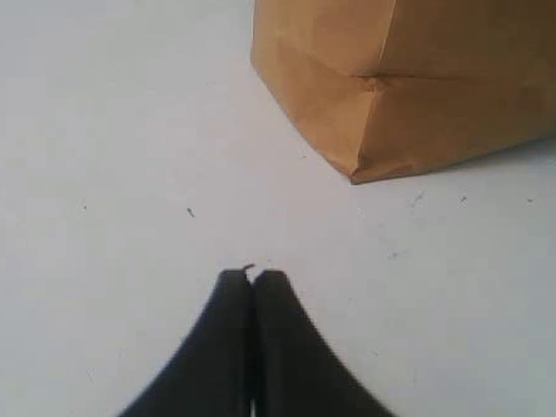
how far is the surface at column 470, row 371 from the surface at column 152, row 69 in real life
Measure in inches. 10.8
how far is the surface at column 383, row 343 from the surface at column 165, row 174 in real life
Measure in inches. 5.8
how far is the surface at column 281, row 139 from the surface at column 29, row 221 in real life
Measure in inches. 5.9
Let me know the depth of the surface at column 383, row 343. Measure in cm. 27.7
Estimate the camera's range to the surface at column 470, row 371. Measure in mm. 271
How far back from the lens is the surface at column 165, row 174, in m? 0.343
